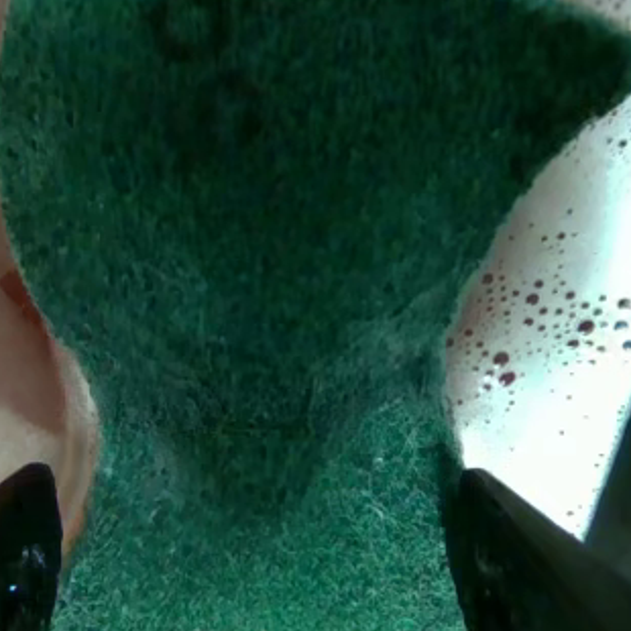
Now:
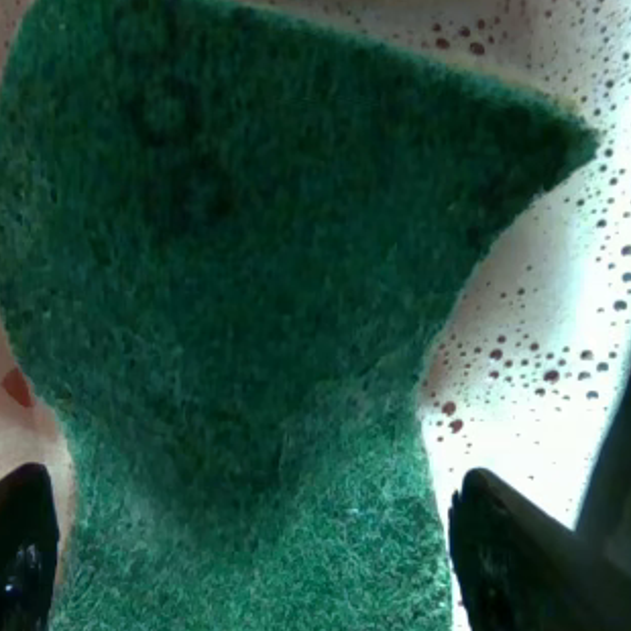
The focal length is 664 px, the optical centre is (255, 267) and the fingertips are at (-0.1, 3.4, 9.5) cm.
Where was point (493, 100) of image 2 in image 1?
[547, 13]
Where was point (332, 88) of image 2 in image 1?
out of view
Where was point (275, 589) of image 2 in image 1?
[302, 541]
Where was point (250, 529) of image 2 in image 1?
[278, 479]
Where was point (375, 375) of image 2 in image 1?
[409, 316]
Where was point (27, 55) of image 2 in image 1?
out of view
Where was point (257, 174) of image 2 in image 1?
[289, 91]
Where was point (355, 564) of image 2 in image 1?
[380, 515]
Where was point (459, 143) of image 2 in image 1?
[507, 61]
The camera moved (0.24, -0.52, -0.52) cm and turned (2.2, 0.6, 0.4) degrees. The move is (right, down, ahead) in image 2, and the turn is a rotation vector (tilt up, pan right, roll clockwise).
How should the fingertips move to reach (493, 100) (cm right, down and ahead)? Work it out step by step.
Same point in image 1: (547, 13)
Lens distortion: small
Corrected for the turn = (547, 13) rotated by (-2.2, -0.6, -0.4) degrees = (533, 41)
Parallax in y = 41 − 100 = -59 px
Pixels from centre = 41 − 267 = -226 px
Depth = (focal length × move down − pixels from centre × move ahead) / parallax = (664 × (-0.52) − (-226) × (-0.52)) / (-59) = (-345.28 − 117.52) / (-59) = -462.8 / (-59) = 7.8 cm
Right of the camera = (x − centre x) × depth / focal length = (493 − 255) × 7.8 / 664 = 2.8 cm
Down from the camera = (y − centre y) × depth / focal length = (100 − 267) × 7.8 / 664 = -2.0 cm
From the fingertips = (right, down, depth) − fingertips = (2.8, -2.0, 7.8) − (-0.1, 3.4, 9.5) = (2.9, -5.4, -1.7) cm
If I closed now, would that point be between the fingertips? no
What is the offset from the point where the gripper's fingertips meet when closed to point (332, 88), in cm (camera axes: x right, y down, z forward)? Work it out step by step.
Same point in image 1: out of view, so can't triangulate
Estimated depth ≈ 7.6 cm
Right of the camera = (x − centre x) × depth / focal length = (332 − 255) × 7.6 / 664 = 0.9 cm
Down from the camera = (y − centre y) × depth / focal length = (88 − 267) × 7.6 / 664 = -2.0 cm
From the fingertips = (right, down, depth) − fingertips = (0.9, -2.0, 7.6) − (-0.1, 3.4, 9.5) = (1.0, -5.4, -1.9) cm
If I closed now, would that point be between the fingertips? no
